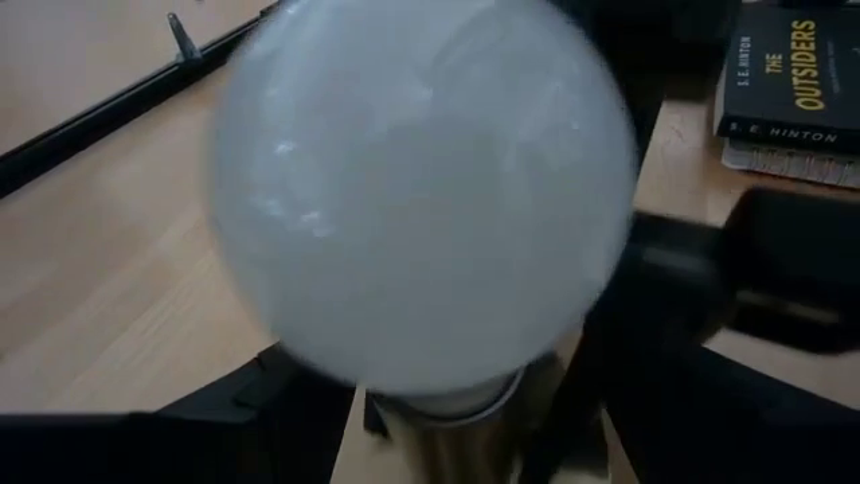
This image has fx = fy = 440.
[INFO] the white lightbulb at 417,202 vertical offset from gripper line, end-effector frame: 0.041m up
[INFO] the white lightbulb at 417,202 lateral offset from jaws: 0.012m left
